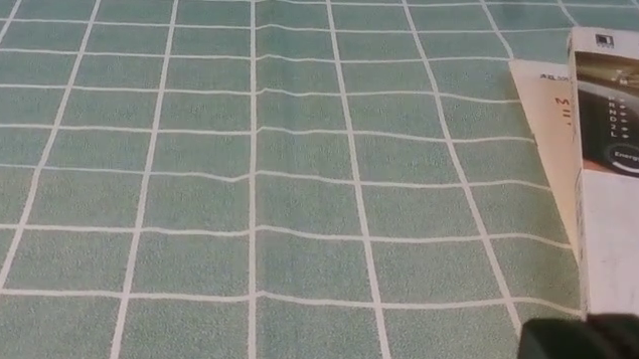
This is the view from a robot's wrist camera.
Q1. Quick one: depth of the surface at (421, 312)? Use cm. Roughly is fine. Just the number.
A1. 35

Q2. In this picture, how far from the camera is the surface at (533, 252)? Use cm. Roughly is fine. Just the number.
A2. 39

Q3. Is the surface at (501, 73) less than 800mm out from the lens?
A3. yes

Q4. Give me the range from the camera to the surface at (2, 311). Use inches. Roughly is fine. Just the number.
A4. 13

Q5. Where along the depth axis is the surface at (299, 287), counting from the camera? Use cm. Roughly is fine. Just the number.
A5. 36

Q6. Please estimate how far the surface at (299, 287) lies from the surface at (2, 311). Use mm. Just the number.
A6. 113

